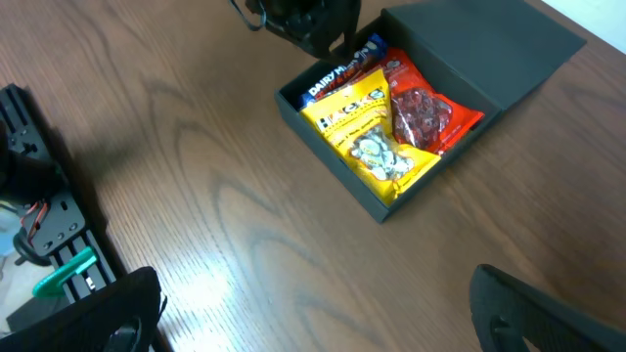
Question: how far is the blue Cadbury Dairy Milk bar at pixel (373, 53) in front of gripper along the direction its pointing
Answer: Estimated 0.368 m.

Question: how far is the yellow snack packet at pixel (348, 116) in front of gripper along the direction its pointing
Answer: Estimated 0.299 m.

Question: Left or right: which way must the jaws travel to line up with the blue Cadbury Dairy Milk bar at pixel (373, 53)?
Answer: I'm going with right.

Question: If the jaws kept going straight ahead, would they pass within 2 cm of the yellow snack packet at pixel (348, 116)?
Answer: no

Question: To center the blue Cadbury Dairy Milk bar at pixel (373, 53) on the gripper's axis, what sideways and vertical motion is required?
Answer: Move 0.079 m right and 0.044 m up.

